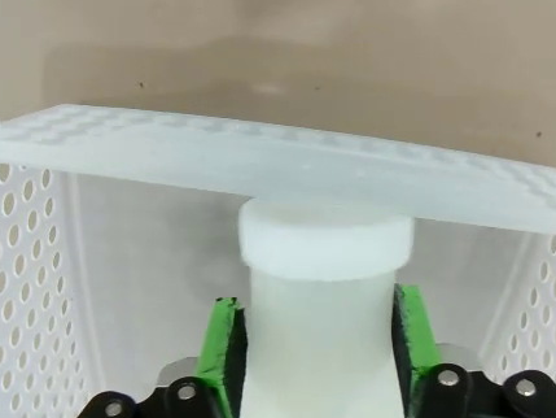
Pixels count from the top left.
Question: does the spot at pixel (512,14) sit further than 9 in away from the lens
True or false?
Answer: False

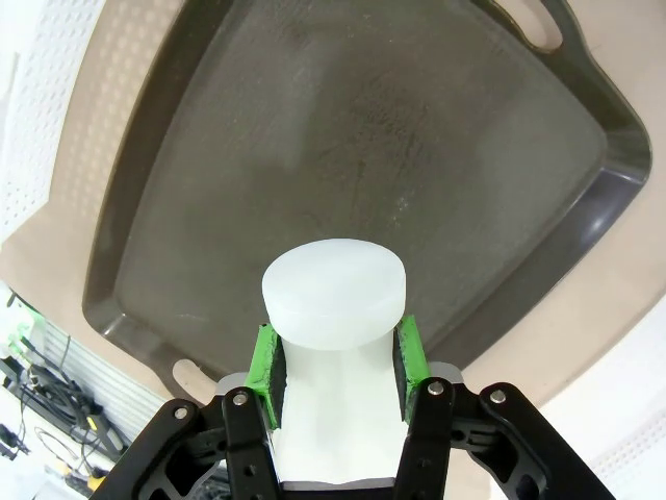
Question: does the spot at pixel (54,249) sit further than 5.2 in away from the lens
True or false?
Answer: True

